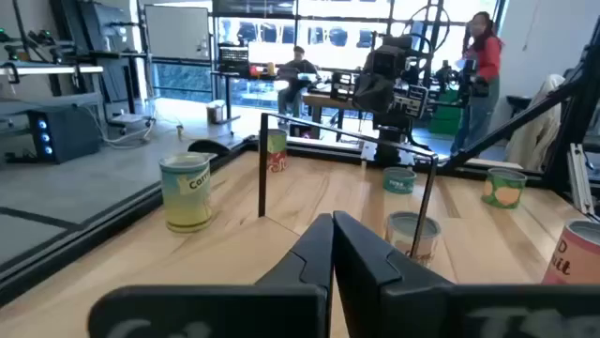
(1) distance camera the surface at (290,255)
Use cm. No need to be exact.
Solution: In this image, the depth of the surface at (290,255) is roughly 7 cm.
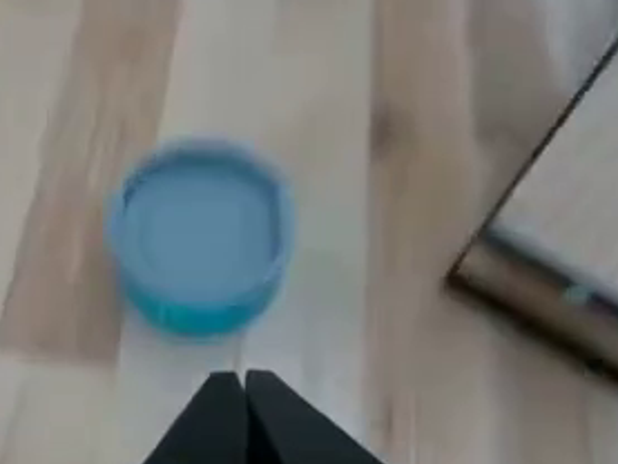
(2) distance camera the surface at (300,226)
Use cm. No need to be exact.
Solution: In this image, the depth of the surface at (300,226) is roughly 29 cm.
